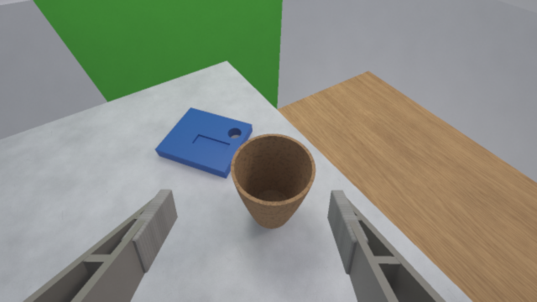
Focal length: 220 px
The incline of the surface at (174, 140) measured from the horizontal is 0 deg.
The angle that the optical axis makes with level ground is 53 deg.
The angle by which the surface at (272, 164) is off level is 82 deg.
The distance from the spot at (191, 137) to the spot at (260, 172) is 5.4 inches.
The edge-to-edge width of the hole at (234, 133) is 0.8 inches.
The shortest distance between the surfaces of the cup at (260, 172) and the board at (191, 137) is 1.9 inches.
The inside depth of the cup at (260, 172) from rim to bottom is 3.8 inches.
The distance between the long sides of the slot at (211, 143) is 0.7 inches.
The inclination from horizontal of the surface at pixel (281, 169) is 82 deg.
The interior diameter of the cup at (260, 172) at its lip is 2.8 inches.
